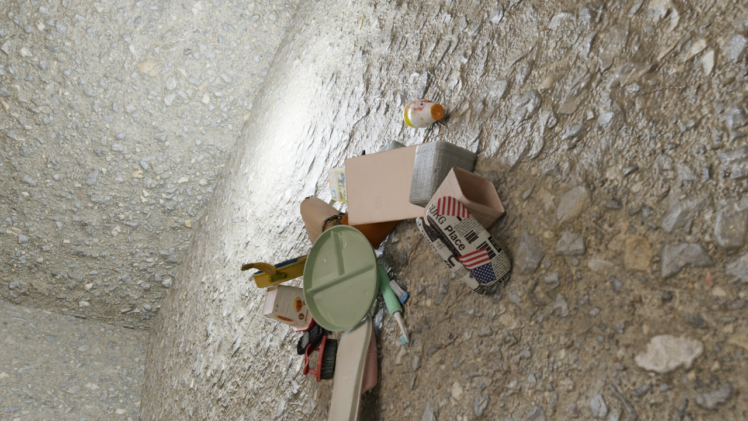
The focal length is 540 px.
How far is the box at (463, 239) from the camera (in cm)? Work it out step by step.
Opposite edges: (430, 201), (500, 283)
Actual span: about 17.2 cm
Span in the image = sqrt((500 - 430)^2 + (283 - 201)^2) = 108 px
Distance from the camera = focal length * actual span / span in the image = 540 * 17.2 / 108 = 86.0 cm
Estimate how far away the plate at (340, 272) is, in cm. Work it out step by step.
Opposite edges: (340, 225), (340, 332)
Actual span: about 23.2 cm
Span in the image = 332 - 225 = 107 px
Distance from the camera = focal length * actual span / span in the image = 540 * 23.2 / 107 = 117.1 cm
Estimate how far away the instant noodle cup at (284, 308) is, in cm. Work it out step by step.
Opposite edges: (262, 314), (310, 314)
Actual span: about 12.5 cm
Span in the image = 310 - 262 = 48 px
Distance from the camera = focal length * actual span / span in the image = 540 * 12.5 / 48 = 140.6 cm
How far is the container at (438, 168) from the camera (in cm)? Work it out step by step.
Opposite edges: (413, 167), (474, 167)
Actual span: about 11.4 cm
Span in the image = 474 - 413 = 61 px
Distance from the camera = focal length * actual span / span in the image = 540 * 11.4 / 61 = 100.9 cm
